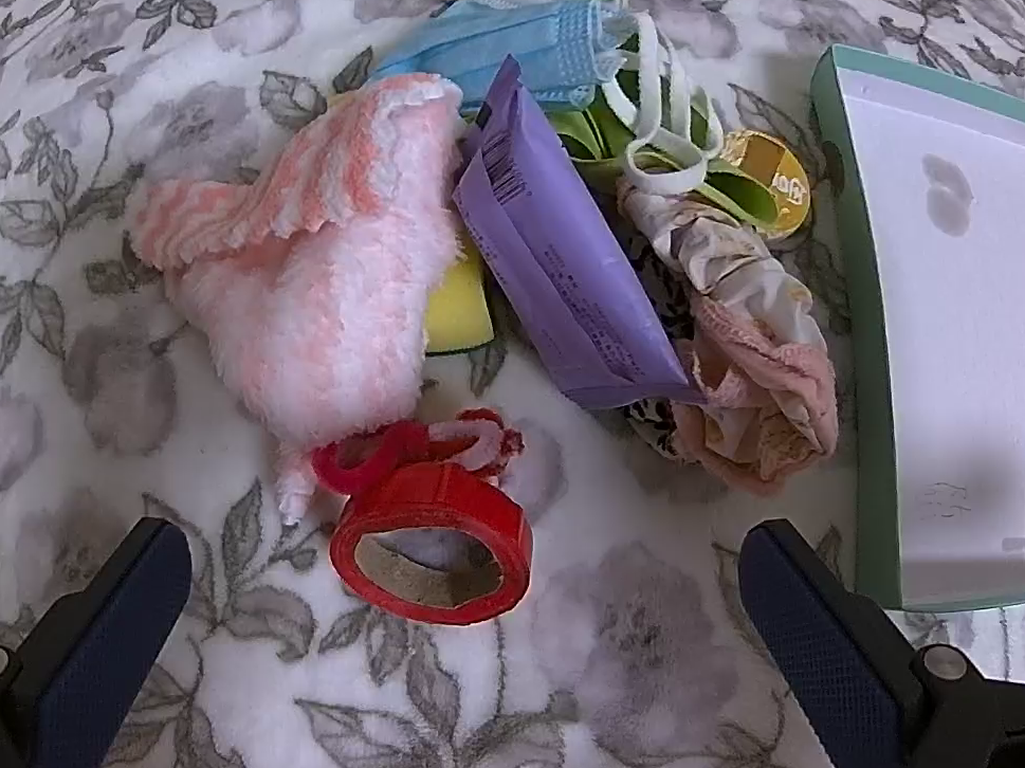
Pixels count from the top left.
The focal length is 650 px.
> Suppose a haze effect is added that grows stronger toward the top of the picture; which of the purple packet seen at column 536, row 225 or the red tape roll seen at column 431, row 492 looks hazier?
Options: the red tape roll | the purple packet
the purple packet
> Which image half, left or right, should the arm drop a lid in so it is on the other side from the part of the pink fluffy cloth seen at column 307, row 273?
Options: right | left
right
